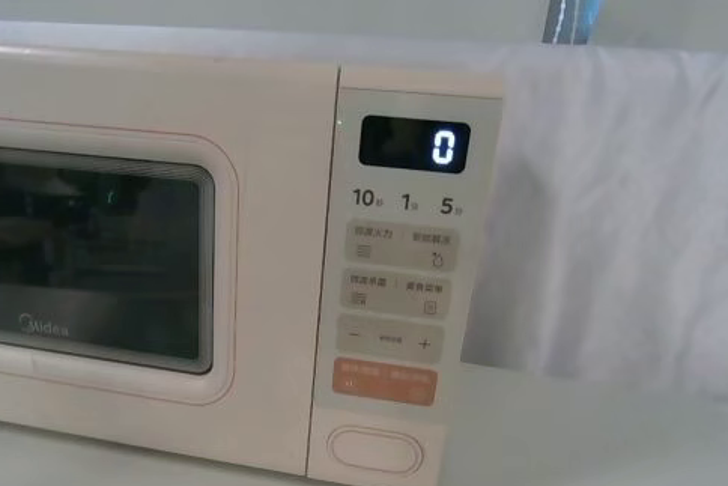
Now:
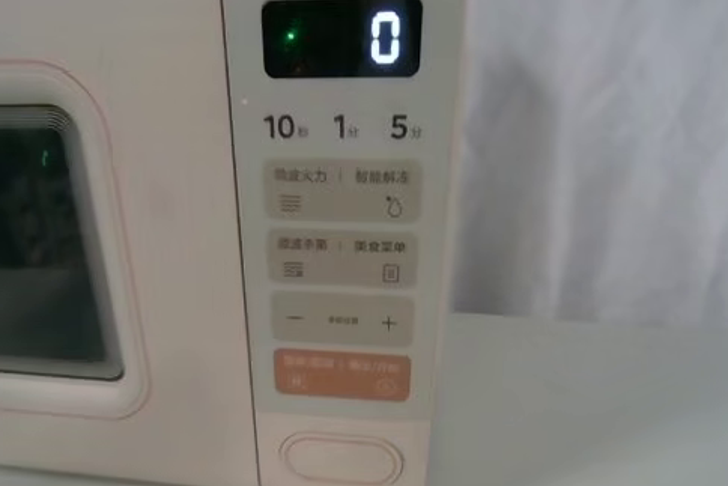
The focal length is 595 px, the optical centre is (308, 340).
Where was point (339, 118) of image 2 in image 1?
[406, 196]
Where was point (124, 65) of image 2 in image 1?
[259, 145]
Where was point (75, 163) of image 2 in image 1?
[208, 207]
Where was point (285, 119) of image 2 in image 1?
[367, 192]
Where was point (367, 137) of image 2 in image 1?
[424, 211]
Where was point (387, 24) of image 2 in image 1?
[445, 139]
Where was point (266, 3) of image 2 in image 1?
[366, 117]
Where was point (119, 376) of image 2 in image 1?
[207, 371]
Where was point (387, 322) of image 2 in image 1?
[423, 343]
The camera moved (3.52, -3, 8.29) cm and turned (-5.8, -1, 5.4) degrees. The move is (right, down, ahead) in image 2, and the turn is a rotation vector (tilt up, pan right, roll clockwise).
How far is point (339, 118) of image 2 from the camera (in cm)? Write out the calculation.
Match in image 1: (406, 196)
Lens distortion: small
Corrected for the turn = (406, 196) rotated by (5.8, 1, -5.4) degrees = (403, 120)
Disparity in x = 403 − 339 = 64 px
Pixels from centre = 403 − 308 = 95 px
Depth = (focal length × move right − pixels from centre × move ahead) ÷ disparity = (595 × 3.52 − 95 × 8.29) ÷ 64 = (2094.4 − 787.55) ÷ 64 = 1306.85 ÷ 64 = 20.4 cm
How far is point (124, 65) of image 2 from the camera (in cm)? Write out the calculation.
Match in image 1: (259, 145)
Lens distortion: small
Corrected for the turn = (259, 145) rotated by (5.8, 1, -5.4) degrees = (246, 82)
Disparity in x = 246 − 124 = 122 px
Pixels from centre = 246 − 308 = -62 px
Depth = (focal length × move right − pixels from centre × move ahead) ÷ disparity = (595 × 3.52 − (-62) × 8.29) ÷ 122 = (2094.4 − (-513.98)) ÷ 122 = 2608.38 ÷ 122 = 21.4 cm
